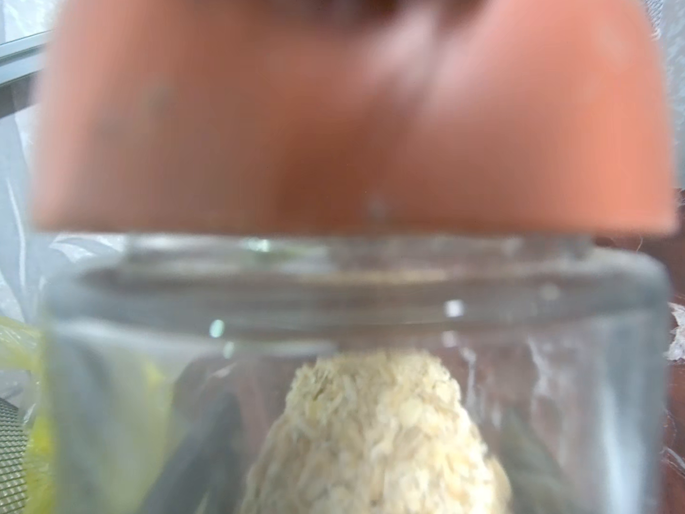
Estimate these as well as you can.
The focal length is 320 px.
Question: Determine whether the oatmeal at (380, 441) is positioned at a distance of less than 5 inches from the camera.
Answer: yes

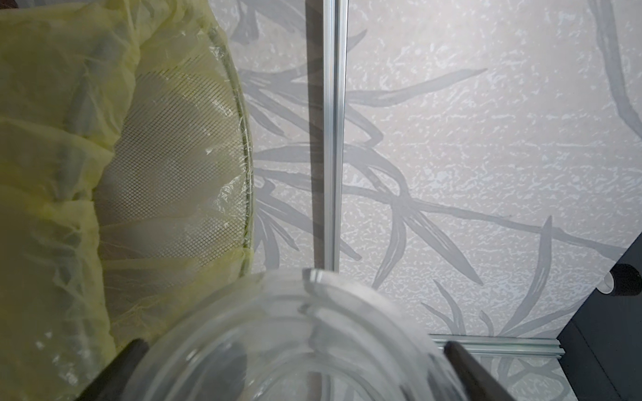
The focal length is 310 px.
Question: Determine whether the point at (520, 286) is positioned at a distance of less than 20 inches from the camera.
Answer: no

